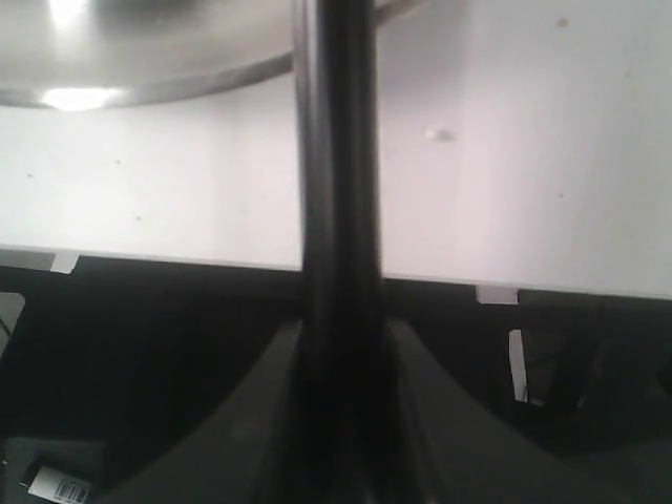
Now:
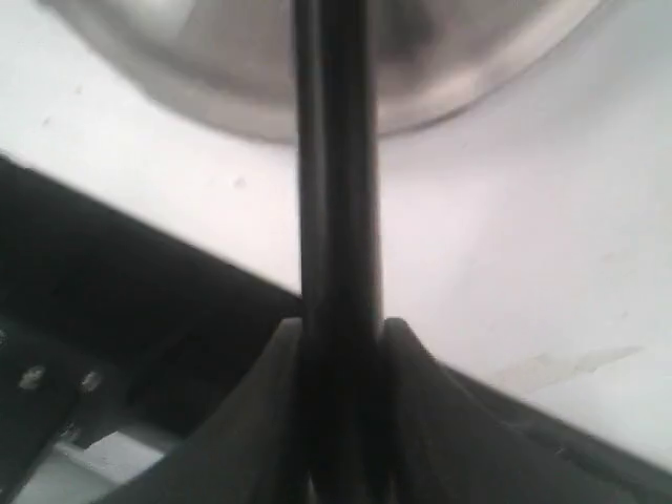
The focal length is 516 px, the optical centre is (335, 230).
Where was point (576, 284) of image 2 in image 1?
out of view
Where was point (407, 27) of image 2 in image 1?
out of view
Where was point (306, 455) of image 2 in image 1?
on the gripper
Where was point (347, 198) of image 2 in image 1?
moved
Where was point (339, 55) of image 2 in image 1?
moved
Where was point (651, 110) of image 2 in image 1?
out of view
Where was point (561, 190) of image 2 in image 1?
out of view
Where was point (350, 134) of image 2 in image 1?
moved
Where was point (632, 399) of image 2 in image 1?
out of view
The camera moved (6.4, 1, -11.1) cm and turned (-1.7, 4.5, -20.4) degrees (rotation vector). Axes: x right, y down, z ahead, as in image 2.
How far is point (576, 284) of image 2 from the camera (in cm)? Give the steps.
In image 1: out of view, so can't triangulate
Estimated depth ~ 23.4 cm
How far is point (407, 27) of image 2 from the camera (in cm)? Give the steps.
In image 1: out of view, so can't triangulate
Estimated depth ~ 19.2 cm
